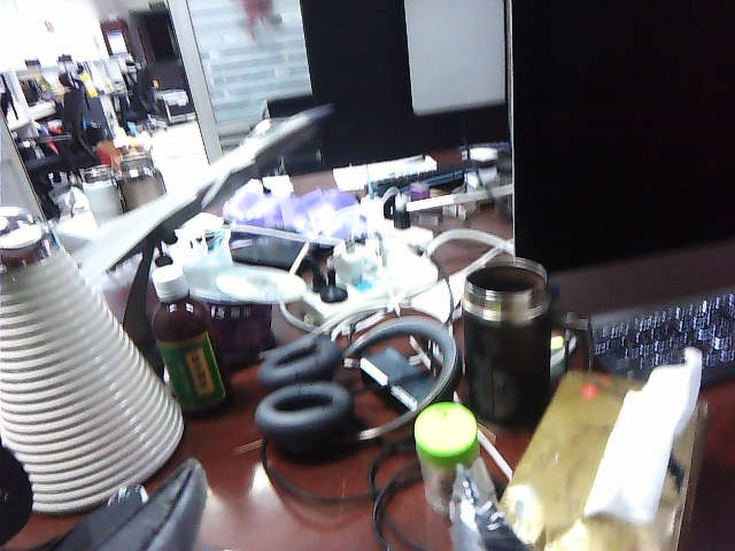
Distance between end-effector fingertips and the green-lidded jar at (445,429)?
34.2 cm
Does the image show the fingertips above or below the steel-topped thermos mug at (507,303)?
below
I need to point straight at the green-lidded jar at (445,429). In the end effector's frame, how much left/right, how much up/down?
right 6.1 cm; down 24.4 cm
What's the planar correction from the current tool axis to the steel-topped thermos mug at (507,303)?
right 11.9 cm; down 18.1 cm
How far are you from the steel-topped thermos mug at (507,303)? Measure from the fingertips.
38.6 cm
